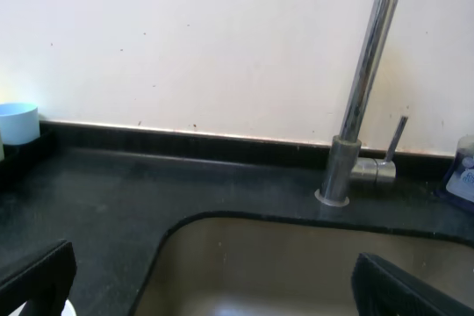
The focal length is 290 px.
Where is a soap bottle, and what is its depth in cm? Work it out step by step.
Position in the image: (467, 188)
Endpoints: (467, 135), (467, 209)
Apparent span = 209 - 135 = 74 px
True span ≈ 10.6 cm
Depth = focal length * true span / apparent span = 290 * 10.6 / 74 = 41.5 cm
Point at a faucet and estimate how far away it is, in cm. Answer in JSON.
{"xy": [348, 168], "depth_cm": 38.0}
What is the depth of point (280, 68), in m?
0.44
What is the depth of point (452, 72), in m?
0.42
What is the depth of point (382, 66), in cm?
42.8
